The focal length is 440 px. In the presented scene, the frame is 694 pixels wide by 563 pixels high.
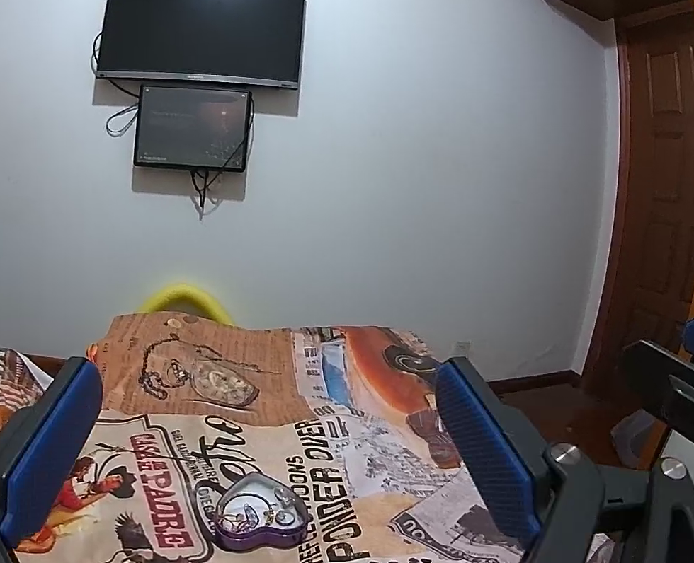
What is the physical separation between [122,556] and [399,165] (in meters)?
1.59

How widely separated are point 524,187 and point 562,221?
32.2 centimetres

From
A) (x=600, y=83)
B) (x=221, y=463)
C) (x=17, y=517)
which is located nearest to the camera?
(x=17, y=517)

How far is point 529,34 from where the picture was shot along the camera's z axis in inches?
68.09

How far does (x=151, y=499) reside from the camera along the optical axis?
416 millimetres

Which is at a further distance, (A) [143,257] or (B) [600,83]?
(B) [600,83]

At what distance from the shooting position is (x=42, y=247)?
1332 millimetres

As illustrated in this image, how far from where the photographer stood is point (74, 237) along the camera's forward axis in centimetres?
136.4

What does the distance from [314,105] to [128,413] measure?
1281 mm

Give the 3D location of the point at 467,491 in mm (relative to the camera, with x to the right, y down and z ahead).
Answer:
(173, 285, 532)

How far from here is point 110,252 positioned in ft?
4.67

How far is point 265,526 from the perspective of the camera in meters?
0.40

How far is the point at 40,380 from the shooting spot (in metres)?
0.86

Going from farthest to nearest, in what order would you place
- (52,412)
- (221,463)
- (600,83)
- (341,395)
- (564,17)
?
(600,83), (564,17), (341,395), (221,463), (52,412)

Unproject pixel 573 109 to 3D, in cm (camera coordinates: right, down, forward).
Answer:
(120.5, -83.0, 189.4)

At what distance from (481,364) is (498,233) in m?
0.64

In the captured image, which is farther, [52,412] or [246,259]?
[246,259]

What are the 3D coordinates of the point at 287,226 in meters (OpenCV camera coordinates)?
(-0.221, -0.204, 1.601)

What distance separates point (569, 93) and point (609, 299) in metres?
1.07

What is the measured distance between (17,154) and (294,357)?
1.28m

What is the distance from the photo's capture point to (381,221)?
5.604 feet

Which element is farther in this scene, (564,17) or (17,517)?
(564,17)

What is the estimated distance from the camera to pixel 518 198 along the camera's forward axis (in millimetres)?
1888
